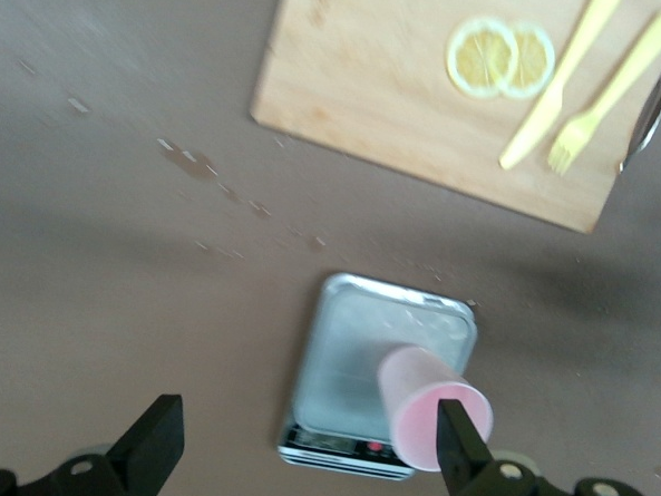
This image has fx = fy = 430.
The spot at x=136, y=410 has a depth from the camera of 417 millimeters.
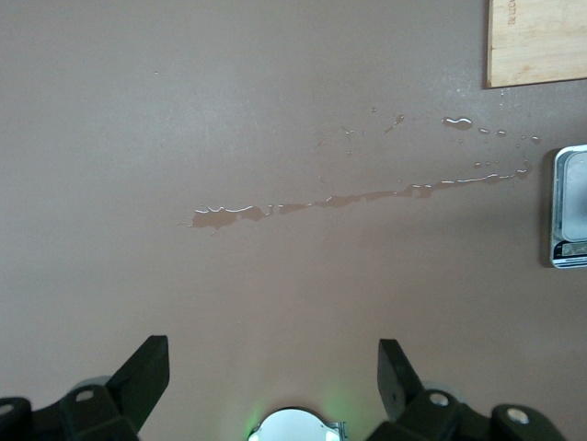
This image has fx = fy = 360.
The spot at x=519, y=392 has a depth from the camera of 674 millimeters.
